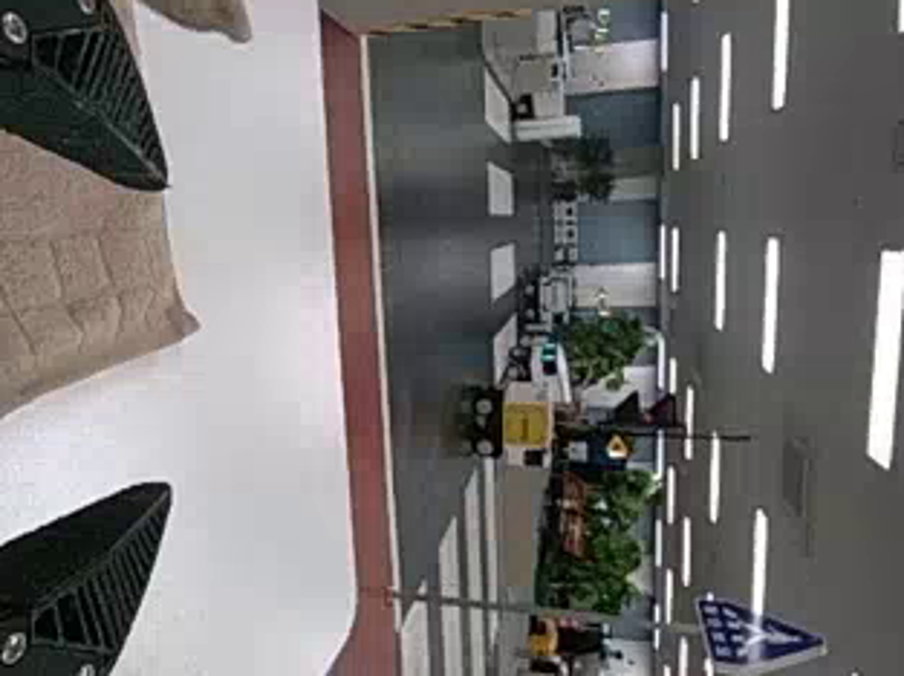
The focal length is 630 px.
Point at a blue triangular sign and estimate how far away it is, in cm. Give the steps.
Location: (758, 645)
Endpoints: (706, 637), (821, 637)
Apparent span = 821 - 706 = 115 px
Actual span ~ 50.6 cm
Depth = focal length * actual span / apparent span = 630 * 50.6 / 115 = 277.2 cm
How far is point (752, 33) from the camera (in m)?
6.532
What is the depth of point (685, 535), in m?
10.277
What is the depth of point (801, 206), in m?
5.077
